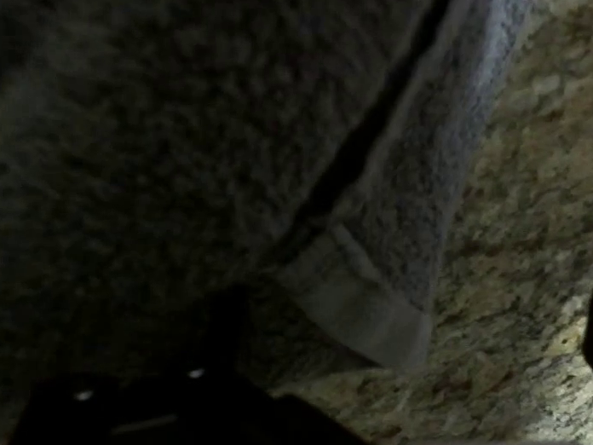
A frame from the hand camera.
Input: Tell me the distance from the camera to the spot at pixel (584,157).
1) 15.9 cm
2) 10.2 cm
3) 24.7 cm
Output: 3) 24.7 cm
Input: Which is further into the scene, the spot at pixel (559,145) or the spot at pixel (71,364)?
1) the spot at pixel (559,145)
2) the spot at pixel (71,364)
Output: 1) the spot at pixel (559,145)
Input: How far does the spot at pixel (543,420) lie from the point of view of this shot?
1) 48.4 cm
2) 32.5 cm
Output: 2) 32.5 cm
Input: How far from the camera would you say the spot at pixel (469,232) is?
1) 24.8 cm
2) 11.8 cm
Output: 1) 24.8 cm
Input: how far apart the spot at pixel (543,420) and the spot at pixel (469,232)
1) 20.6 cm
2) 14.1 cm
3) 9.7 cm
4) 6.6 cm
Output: 2) 14.1 cm
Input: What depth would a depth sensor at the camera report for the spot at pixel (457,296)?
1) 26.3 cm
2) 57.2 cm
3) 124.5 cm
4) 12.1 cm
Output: 1) 26.3 cm
